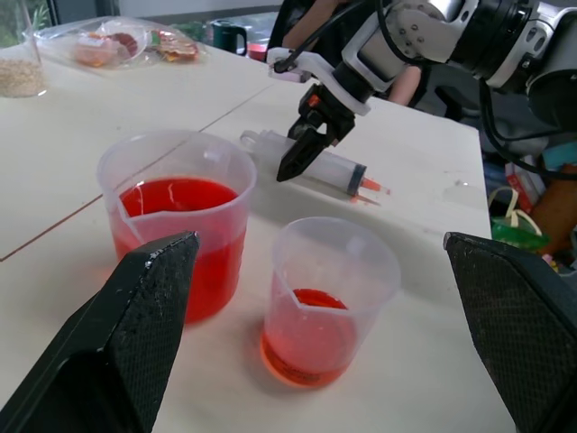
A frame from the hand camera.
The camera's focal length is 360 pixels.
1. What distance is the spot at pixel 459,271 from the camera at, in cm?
Approximately 9.4 centimetres
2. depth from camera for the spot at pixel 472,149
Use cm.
Approximately 60.0 centimetres
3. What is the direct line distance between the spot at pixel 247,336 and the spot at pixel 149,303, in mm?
Approximately 201 millimetres
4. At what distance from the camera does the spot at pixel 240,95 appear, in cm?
Approximately 58.9 centimetres
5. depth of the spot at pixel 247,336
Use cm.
Approximately 25.8 centimetres
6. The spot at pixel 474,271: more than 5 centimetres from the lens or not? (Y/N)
Y
